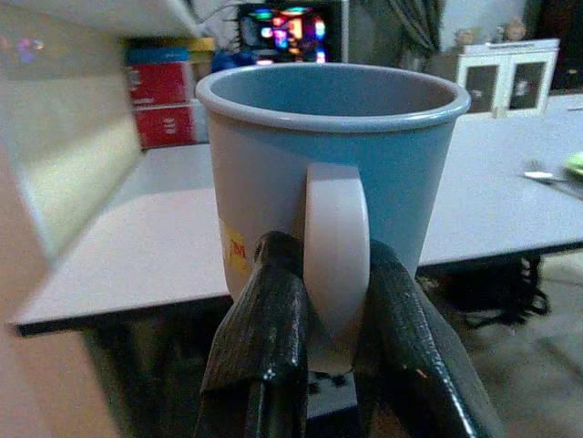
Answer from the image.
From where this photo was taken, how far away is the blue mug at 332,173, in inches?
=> 3
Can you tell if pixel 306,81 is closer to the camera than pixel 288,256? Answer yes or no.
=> No.
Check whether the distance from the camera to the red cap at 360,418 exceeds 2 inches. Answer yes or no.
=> Red cap not found.
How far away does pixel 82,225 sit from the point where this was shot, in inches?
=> 23
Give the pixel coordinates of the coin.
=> Not in this picture.
